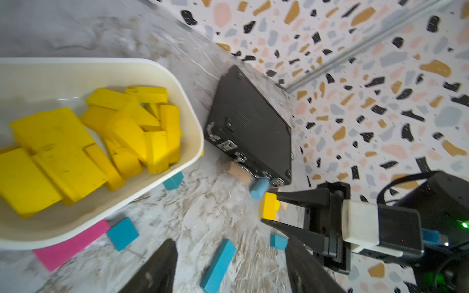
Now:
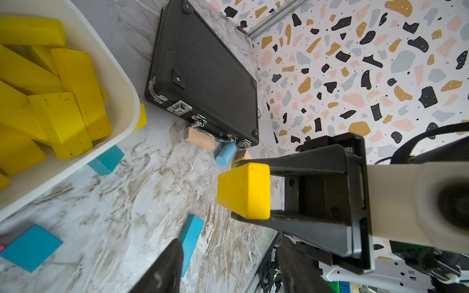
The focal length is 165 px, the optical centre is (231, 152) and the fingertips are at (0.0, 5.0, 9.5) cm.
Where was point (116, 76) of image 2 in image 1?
[191, 121]
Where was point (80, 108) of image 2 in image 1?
[167, 141]
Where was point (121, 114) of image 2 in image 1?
[189, 146]
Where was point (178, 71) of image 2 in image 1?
[230, 119]
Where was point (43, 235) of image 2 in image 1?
[130, 226]
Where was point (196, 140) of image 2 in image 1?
[236, 173]
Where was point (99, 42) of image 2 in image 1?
[186, 101]
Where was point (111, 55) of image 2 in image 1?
[192, 109]
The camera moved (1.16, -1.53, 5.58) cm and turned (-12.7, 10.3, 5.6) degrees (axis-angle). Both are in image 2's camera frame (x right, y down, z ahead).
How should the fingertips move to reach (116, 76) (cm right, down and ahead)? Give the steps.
Match in image 1: (191, 121)
Lens distortion: small
Without the rotation = (191, 121) rotated by (12.7, -10.3, -5.6) degrees = (148, 84)
Shift in x = 148 − 116 = 32 px
Pixels from centre = 148 − 231 = -83 px
Depth = (focal length × move right − pixels from centre × move ahead) ÷ shift = (165 × 1.16 − (-83) × 5.58) ÷ 32 = (191.4 − (-463.14)) ÷ 32 = 654.54 ÷ 32 = 20.5 cm
Right of the camera ≈ -14.4 cm
Down from the camera ≈ -8.9 cm
Offset = (right, down, depth) − fingertips = (-14.4, -8.9, 20.5) − (0.0, 5.0, 9.5) = (-14.4, -13.9, 11.0) cm
Between the fingers? no
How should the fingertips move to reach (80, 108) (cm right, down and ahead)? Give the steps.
Match in image 1: (167, 141)
Lens distortion: small
Without the rotation = (167, 141) rotated by (12.7, -10.3, -5.6) degrees = (124, 109)
Shift in x = 124 − 80 = 44 px
Pixels from centre = 124 − 231 = -107 px
Depth = (focal length × move right − pixels from centre × move ahead) ÷ shift = (165 × 1.16 − (-107) × 5.58) ÷ 44 = (191.4 − (-597.06)) ÷ 44 = 788.46 ÷ 44 = 17.9 cm
Right of the camera ≈ -16.5 cm
Down from the camera ≈ -4.5 cm
Offset = (right, down, depth) − fingertips = (-16.5, -4.5, 17.9) − (0.0, 5.0, 9.5) = (-16.5, -9.5, 8.4) cm
Between the fingers? no
